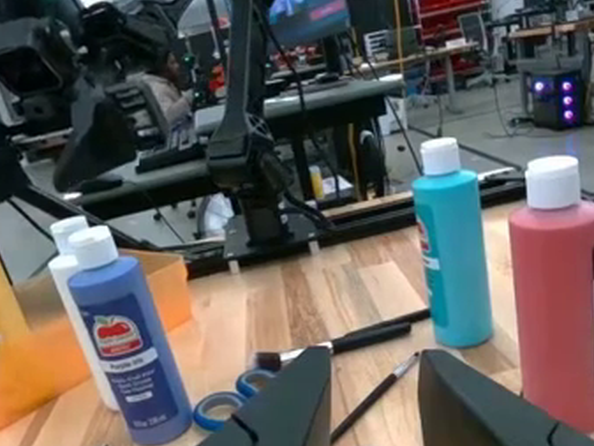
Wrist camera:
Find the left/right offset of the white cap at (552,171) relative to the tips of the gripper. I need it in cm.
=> 10.9cm right
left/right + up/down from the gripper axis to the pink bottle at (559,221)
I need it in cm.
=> 11.3cm right, 2.3cm down
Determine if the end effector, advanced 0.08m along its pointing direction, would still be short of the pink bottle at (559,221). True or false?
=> true
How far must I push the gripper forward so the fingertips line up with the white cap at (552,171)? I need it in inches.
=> 8.0in
